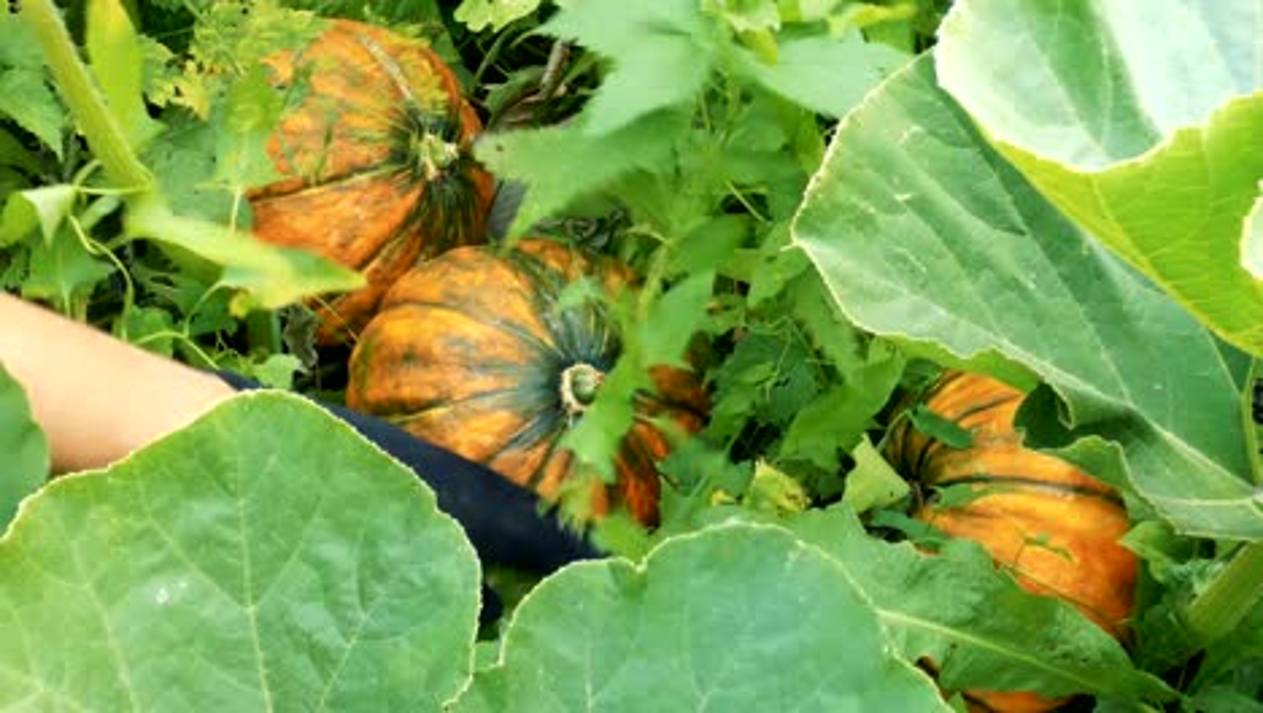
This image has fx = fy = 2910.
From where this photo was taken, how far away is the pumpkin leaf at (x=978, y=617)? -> Around 154.4 cm
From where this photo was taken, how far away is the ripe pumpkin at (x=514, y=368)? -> Around 175.9 cm
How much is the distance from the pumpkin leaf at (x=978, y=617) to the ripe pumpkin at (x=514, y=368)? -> Around 35.9 cm
